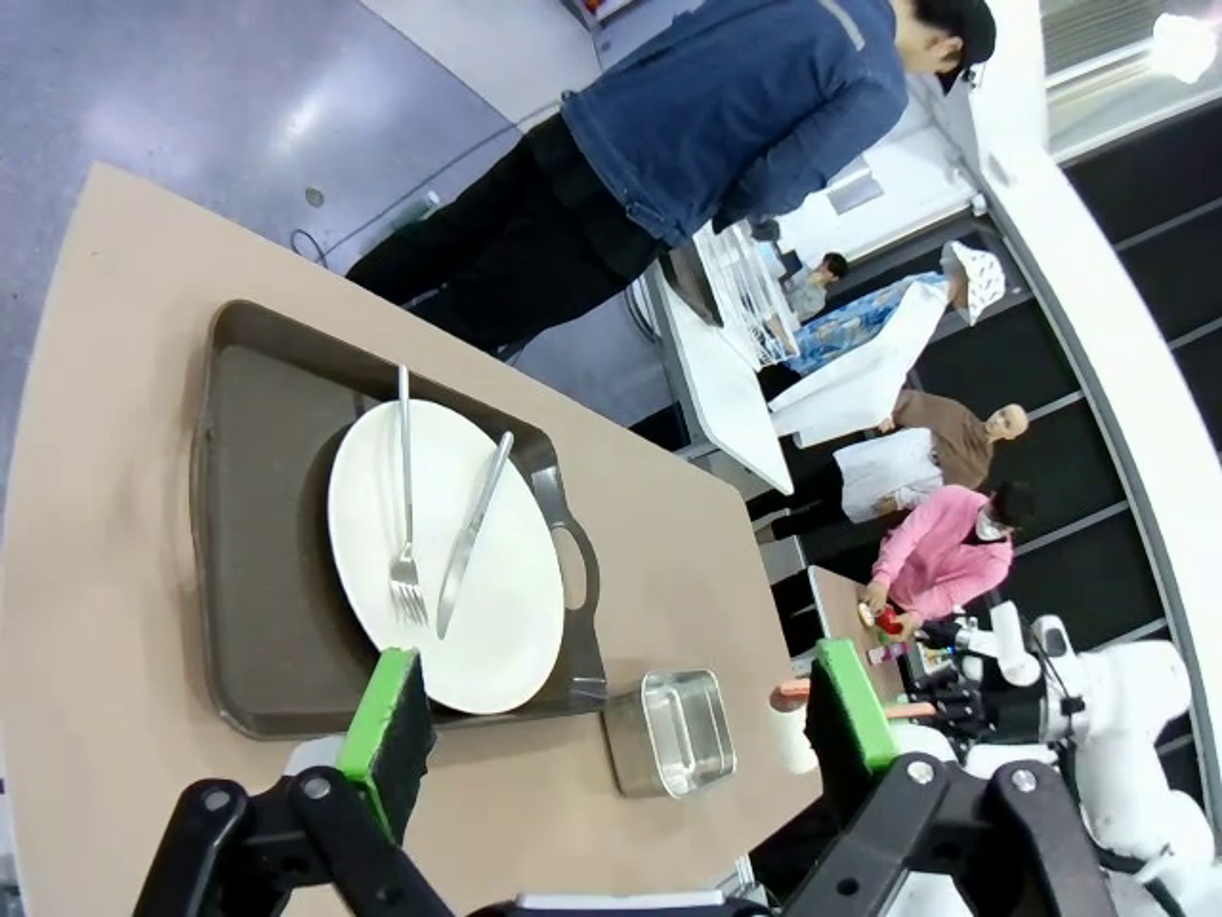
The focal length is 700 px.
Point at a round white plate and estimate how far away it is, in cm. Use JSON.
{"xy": [480, 595], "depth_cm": 54.5}
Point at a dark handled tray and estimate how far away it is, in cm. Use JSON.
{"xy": [258, 554], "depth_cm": 39.0}
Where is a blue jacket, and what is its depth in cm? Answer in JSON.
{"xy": [726, 115], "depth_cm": 99.0}
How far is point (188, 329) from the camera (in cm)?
39.7
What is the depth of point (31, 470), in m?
0.274
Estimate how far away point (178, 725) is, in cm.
30.2
